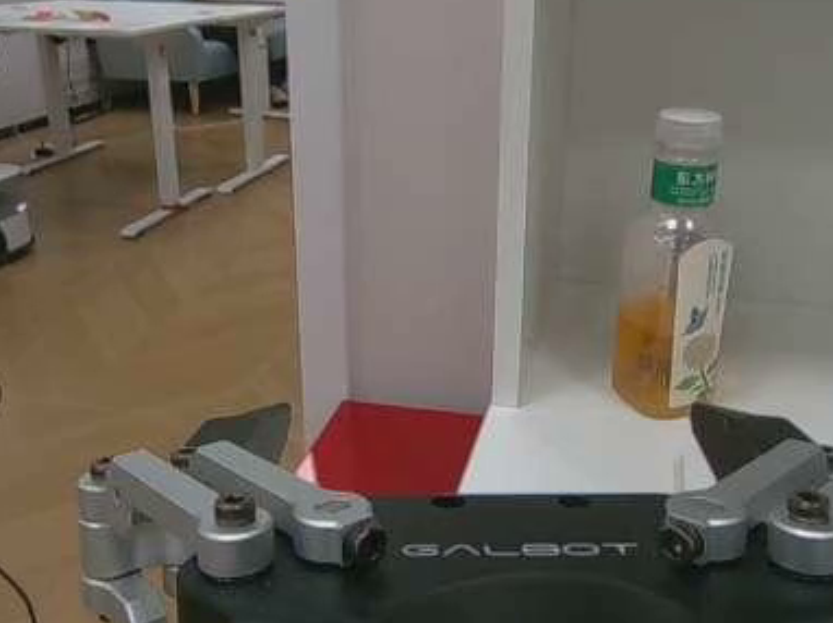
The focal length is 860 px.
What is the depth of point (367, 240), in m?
0.84
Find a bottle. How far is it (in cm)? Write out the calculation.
Location: (674, 282)
Edge pixels: (659, 417), (694, 110)
Size in the image = √((694 - 659)² + (417 - 110)²) = 309 px
True size ≈ 20.4 cm
Depth = focal length × true size / size in the image = 860 × 20.4 / 309 = 56.8 cm
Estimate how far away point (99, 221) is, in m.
3.19
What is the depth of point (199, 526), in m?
0.13
